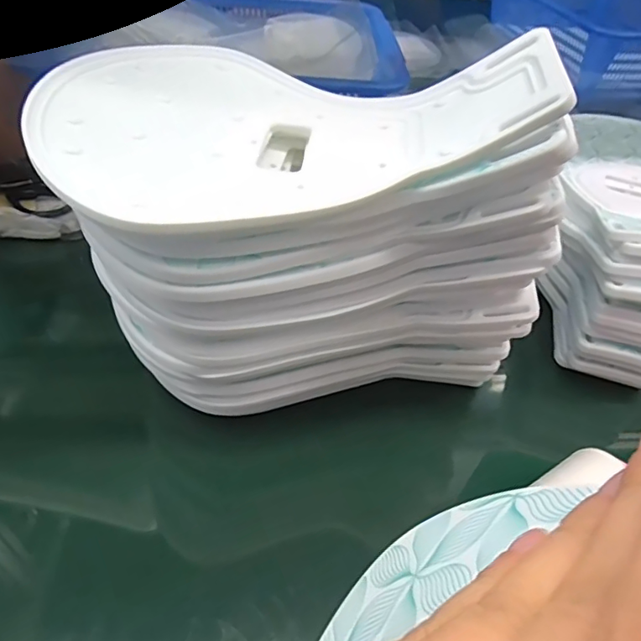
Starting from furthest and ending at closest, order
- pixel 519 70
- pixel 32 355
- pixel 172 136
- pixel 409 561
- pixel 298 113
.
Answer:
pixel 32 355
pixel 298 113
pixel 172 136
pixel 519 70
pixel 409 561

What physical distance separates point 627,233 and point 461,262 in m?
0.140

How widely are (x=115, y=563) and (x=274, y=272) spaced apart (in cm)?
105.8

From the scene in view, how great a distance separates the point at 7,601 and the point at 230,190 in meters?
1.055

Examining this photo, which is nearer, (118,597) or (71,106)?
(71,106)

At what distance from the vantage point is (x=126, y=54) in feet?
0.977

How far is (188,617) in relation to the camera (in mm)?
1114

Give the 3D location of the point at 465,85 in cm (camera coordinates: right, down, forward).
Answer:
(7.4, -11.9, 26.0)

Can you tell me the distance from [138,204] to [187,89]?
111 millimetres

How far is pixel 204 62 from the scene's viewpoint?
0.312m

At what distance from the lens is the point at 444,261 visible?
278mm

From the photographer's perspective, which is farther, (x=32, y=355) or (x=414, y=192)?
(x=32, y=355)

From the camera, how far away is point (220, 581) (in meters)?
1.144

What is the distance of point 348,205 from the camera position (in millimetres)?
243

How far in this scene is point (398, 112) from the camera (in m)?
0.279

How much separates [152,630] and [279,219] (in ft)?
3.801

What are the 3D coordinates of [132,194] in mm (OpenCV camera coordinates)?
(-82, -55, 223)

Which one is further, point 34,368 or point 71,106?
point 34,368

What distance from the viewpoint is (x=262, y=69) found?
31.7cm

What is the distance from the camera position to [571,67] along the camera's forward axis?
2.531ft

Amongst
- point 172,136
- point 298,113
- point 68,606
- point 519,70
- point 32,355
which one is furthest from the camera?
point 68,606

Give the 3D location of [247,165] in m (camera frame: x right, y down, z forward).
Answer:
(-0.036, -0.078, 0.256)

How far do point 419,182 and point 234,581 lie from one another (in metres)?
1.146
